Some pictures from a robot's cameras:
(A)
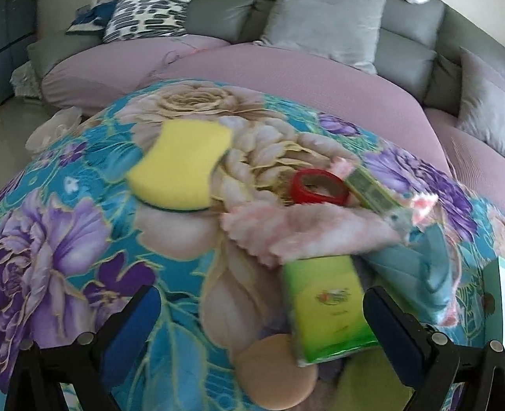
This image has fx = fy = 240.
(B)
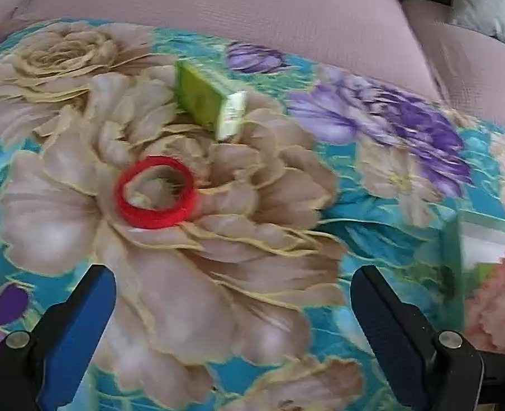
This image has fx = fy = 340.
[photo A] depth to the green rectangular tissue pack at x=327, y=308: 0.120m
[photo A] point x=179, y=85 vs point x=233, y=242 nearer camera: point x=233, y=242
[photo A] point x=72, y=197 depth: 0.199m
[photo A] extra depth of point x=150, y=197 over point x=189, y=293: 0.029m
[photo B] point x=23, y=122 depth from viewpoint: 0.251m
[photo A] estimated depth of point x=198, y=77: 0.444m
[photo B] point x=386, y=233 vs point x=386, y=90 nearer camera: point x=386, y=233
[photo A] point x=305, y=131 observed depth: 0.308m
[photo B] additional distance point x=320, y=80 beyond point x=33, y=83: 0.067m
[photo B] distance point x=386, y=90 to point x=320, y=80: 0.087m
